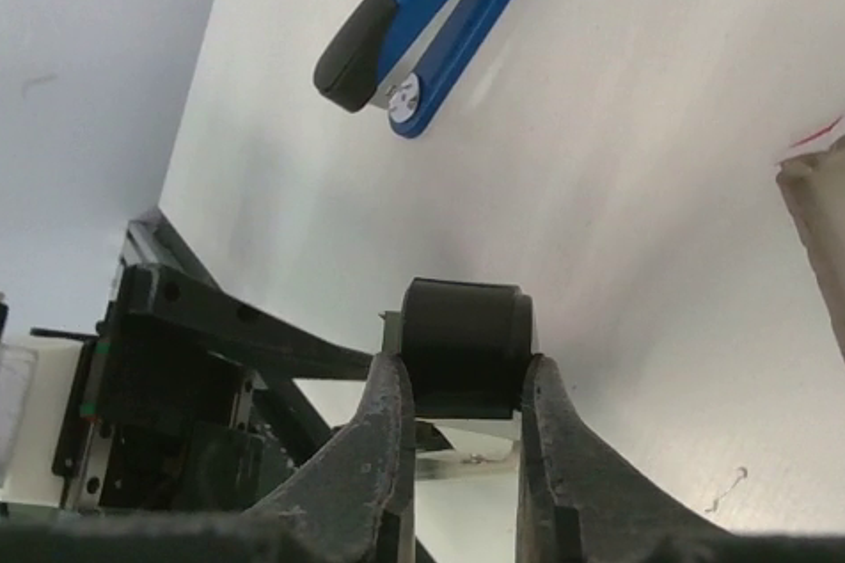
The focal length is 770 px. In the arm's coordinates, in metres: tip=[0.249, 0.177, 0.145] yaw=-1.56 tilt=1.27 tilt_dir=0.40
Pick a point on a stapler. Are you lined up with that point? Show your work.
Stapler: pixel (407, 41)
Going straight down, the gripper lands at: (819, 393)
Error right in the picture ≈ -0.177 m
Error up in the picture ≈ 0.181 m
Picture right, in the arm's axes = (cos(yaw), sin(yaw)) = (cos(-1.56), sin(-1.56)) = (0.011, -1.000)
Picture up, in the arm's axes = (-sin(yaw), cos(yaw)) = (1.000, 0.011)
Move = error right · picture right + error up · picture up = -0.177 · (0.011, -1.000) + 0.181 · (1.000, 0.011) = (0.179, 0.179) m
New position = tip + move = (0.249, 0.177) + (0.179, 0.179) = (0.428, 0.356) m
Length of the move = √(0.179² + 0.179²) = 0.253 m
Lined up (within 0.02 m)? 0.253 ≥ 0.02, so no
